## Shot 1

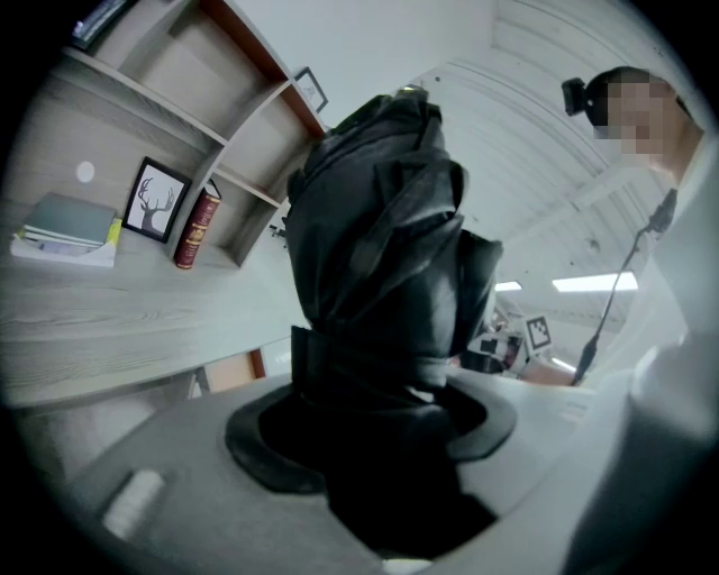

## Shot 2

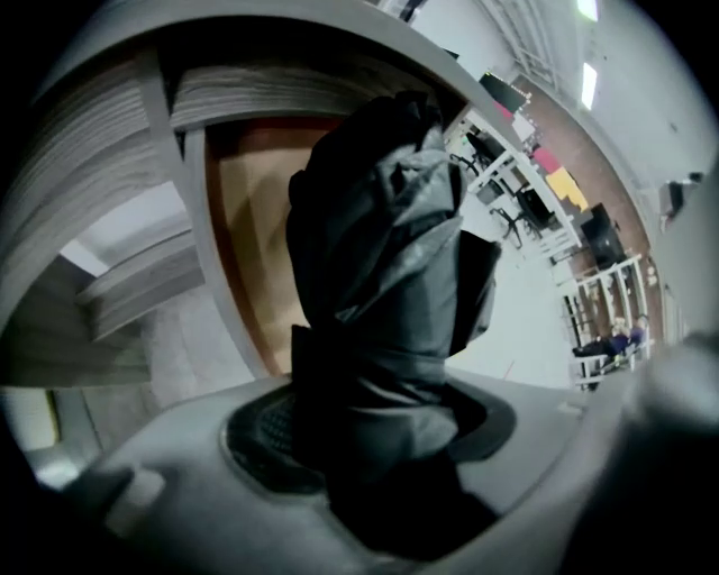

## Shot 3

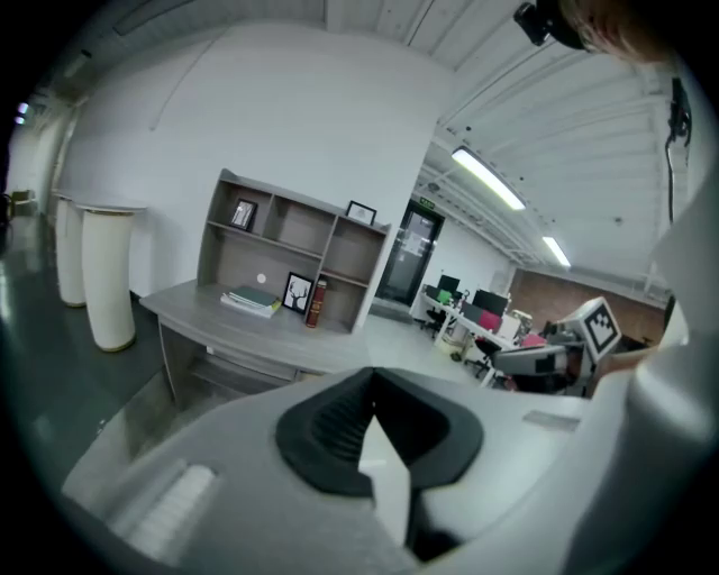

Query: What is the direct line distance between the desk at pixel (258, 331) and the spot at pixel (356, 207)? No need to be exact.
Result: 775 mm
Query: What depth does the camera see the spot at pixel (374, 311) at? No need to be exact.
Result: 3887 mm
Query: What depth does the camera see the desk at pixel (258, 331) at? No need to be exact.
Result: 619 mm
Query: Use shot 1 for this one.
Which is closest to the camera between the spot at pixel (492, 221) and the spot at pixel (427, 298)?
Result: The spot at pixel (427, 298)
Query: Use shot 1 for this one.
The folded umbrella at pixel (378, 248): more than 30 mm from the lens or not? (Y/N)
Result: Y
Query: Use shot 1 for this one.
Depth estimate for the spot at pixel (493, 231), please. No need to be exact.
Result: 2386 mm
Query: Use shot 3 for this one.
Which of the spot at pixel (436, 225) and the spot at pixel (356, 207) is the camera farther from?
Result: The spot at pixel (436, 225)
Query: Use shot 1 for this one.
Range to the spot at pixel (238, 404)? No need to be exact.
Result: 58 mm
